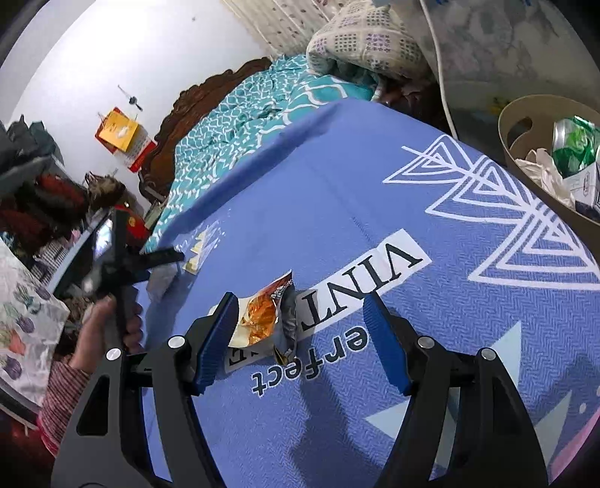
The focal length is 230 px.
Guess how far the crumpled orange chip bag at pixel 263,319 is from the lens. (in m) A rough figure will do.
roughly 0.15 m
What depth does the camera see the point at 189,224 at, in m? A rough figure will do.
roughly 0.51 m
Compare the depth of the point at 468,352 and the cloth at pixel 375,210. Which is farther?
the cloth at pixel 375,210
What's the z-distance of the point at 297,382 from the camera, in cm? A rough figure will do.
roughly 12 cm
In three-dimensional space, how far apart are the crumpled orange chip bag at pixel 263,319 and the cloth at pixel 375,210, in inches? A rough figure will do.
roughly 5 in
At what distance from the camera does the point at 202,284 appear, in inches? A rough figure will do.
roughly 11 in
